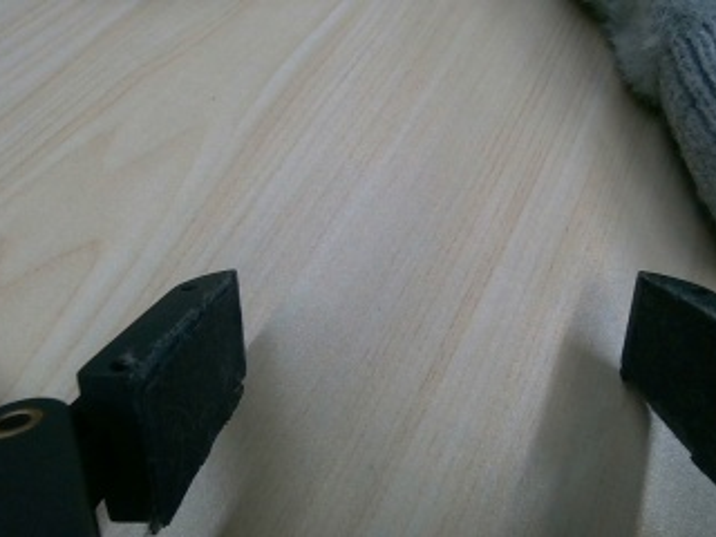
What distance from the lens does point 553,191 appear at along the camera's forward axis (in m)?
0.12

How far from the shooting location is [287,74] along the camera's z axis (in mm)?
148

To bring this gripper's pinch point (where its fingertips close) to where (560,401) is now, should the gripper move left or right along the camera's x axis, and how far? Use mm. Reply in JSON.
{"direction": "right", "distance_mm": 25}

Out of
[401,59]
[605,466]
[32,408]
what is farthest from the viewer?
[401,59]

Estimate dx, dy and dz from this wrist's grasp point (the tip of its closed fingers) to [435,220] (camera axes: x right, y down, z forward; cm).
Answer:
(0.2, -2.0, 0.8)

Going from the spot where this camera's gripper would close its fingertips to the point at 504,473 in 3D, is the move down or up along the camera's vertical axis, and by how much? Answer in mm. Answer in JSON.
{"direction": "down", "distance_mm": 32}

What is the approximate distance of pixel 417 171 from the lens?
0.420 feet

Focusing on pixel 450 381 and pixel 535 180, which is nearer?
pixel 450 381

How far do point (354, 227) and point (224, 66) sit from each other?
0.234 feet

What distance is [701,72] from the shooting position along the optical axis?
11.3cm

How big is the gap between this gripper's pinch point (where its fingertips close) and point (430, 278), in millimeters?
5

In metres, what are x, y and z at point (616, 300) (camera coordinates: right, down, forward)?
(0.060, 0.007, 0.108)

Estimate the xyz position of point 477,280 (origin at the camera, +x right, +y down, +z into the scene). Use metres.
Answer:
(0.028, 0.003, 0.112)

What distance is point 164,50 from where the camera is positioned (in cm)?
15.5

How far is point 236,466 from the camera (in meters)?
0.10

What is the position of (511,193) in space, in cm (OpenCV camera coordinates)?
(4.0, -1.9, 12.3)

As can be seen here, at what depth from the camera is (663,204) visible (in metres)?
0.12

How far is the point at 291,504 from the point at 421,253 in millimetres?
60

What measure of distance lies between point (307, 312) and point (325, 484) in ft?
0.12

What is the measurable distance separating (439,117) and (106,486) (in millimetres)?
116

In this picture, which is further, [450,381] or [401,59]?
[401,59]

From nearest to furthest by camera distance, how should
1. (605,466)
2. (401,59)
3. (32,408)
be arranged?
(32,408), (605,466), (401,59)

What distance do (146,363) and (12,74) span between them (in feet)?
0.45

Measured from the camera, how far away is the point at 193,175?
0.13m

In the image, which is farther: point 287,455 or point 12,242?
point 12,242

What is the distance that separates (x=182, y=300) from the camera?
7.9 centimetres
